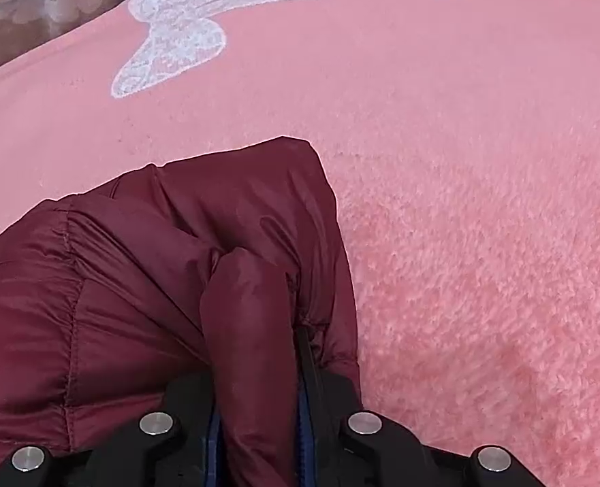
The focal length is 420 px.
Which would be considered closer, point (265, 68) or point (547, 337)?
point (547, 337)

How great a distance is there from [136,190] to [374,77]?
152 mm

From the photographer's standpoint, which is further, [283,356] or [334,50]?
[334,50]

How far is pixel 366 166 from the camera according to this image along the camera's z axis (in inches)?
7.00

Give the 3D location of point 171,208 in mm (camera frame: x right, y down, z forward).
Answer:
(-40, -11, 128)

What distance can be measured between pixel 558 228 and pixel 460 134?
0.216 ft

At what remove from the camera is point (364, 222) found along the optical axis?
0.518 feet

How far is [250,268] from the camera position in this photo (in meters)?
0.101

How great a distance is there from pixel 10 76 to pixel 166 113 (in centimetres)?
32.2

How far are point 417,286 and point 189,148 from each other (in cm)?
15.2

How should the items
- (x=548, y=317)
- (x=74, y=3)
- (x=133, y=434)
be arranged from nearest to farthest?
(x=133, y=434) → (x=548, y=317) → (x=74, y=3)

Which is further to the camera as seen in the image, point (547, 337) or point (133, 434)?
point (547, 337)

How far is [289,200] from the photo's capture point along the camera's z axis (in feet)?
0.418

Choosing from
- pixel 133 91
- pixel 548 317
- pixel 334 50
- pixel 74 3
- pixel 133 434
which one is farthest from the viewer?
pixel 74 3

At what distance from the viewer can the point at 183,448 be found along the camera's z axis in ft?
0.238

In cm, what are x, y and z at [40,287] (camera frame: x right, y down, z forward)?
(-8.0, 1.4, 11.3)

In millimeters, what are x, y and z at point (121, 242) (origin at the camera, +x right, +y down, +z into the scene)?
(-54, 0, 121)

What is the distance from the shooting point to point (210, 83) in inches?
10.61

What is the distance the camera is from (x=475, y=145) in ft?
0.558

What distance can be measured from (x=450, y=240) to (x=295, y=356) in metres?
0.075

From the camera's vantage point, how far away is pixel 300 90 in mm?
232

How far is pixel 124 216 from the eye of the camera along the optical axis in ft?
0.407

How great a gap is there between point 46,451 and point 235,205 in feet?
0.283
